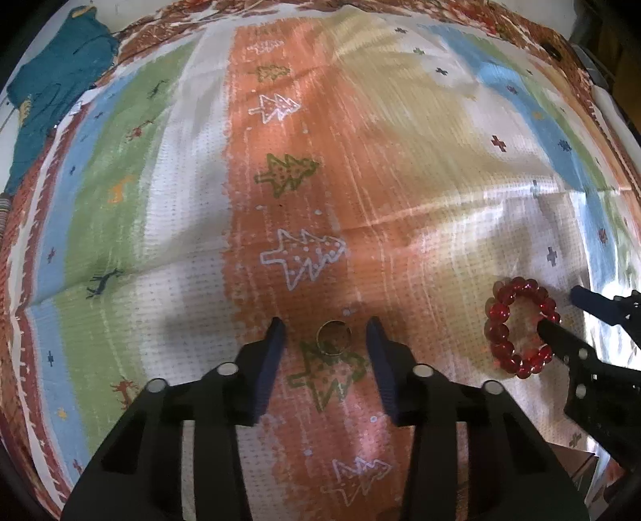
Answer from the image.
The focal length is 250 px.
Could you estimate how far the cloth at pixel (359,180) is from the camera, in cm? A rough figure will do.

15 centimeters

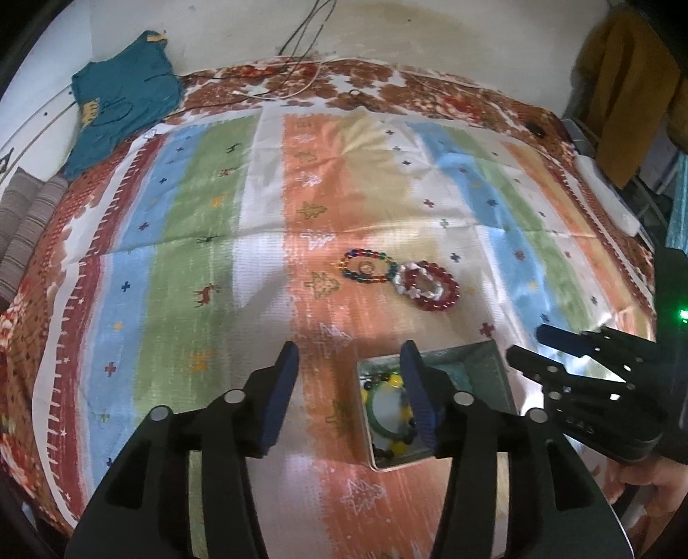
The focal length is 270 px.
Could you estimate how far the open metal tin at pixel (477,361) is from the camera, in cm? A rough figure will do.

24 centimeters

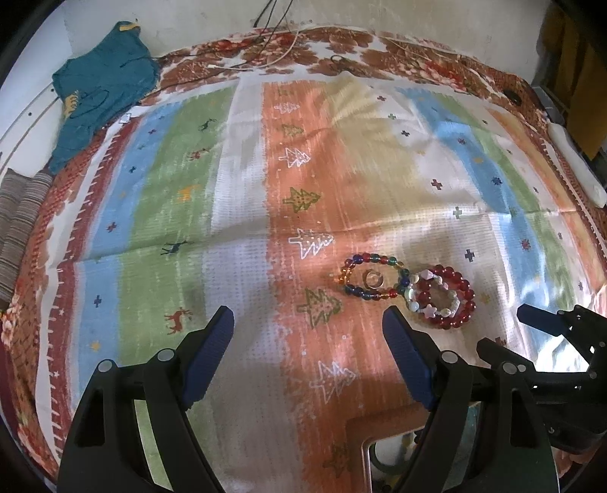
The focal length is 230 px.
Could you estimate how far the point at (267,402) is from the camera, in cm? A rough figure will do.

16 centimeters

